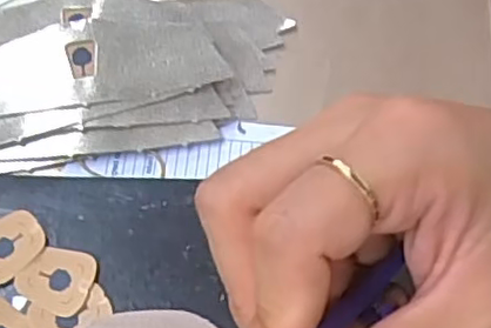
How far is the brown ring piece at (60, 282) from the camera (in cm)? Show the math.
Endpoints: (16, 275), (83, 307)
Actual size ≈ 3.7 cm
Size in pixels = √((83 - 16)² + (307 - 275)²) = 74 px
Focal length ≈ 730 px
Distance from the camera = focal length · actual size / size in pixels = 730 · 3.7 / 74 = 36.5 cm
